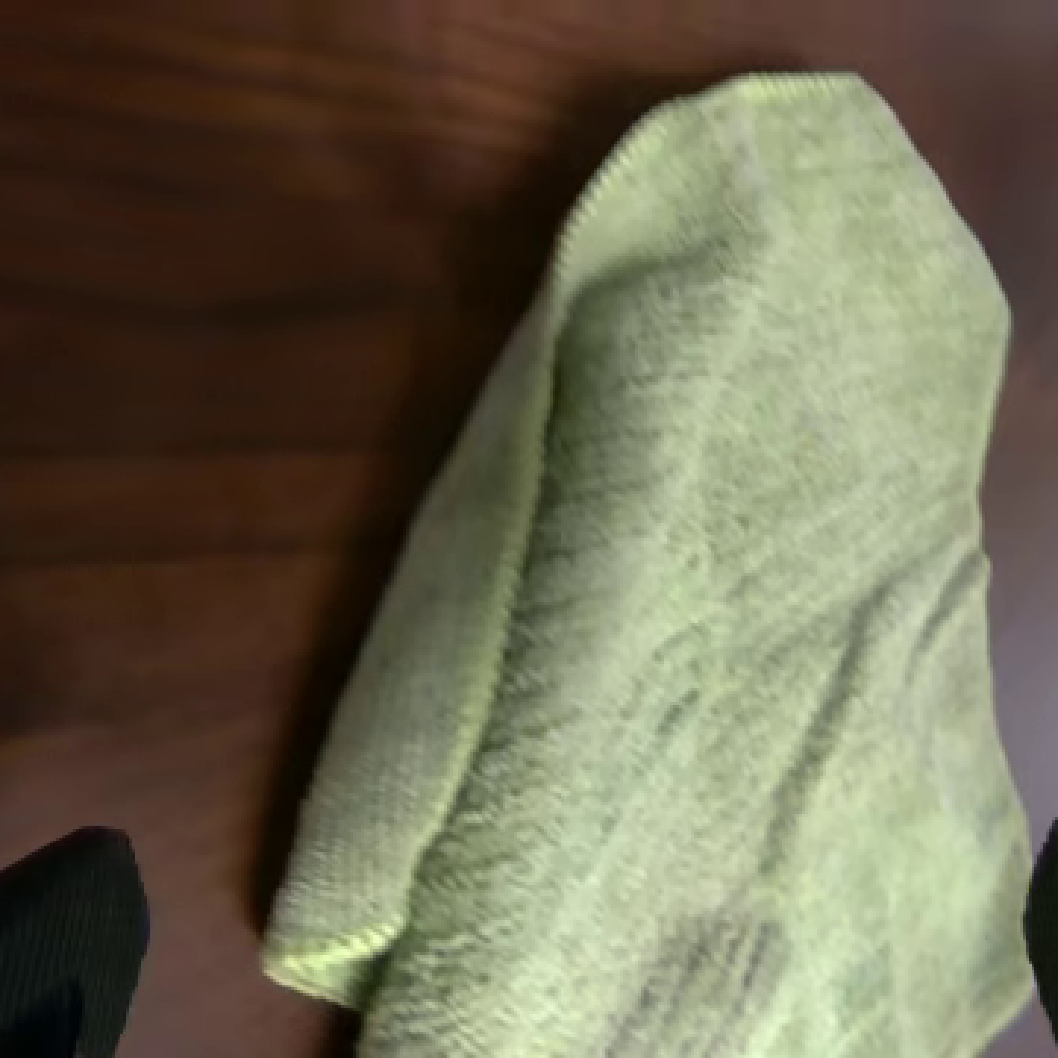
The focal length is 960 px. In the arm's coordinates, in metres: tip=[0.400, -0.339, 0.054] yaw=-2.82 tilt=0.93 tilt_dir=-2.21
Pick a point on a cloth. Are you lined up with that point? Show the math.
Cloth: at (662, 841)
Where the gripper would land if lowered straight down: (251, 770)
Error right in the picture ≈ 0.087 m
Error up in the picture ≈ -0.027 m
Picture right, in the arm's axes = (cos(yaw), sin(yaw)) = (cos(-2.82), sin(-2.82)) = (-0.949, -0.316)
Picture up, in the arm's axes = (-sin(yaw), cos(yaw)) = (0.316, -0.949)
Move = error right * picture right + error up * picture up = 0.087 * (-0.949, -0.316) + (-0.027) * (0.316, -0.949) = (-0.091, -0.002) m
New position = tip + move = (0.400, -0.339) + (-0.091, -0.002) = (0.309, -0.341) m
Length of the move = sqrt((-0.091)^2 + (-0.002)^2) = 0.091 m
Lined up (within 0.02 m)? 0.091 >= 0.02, so no
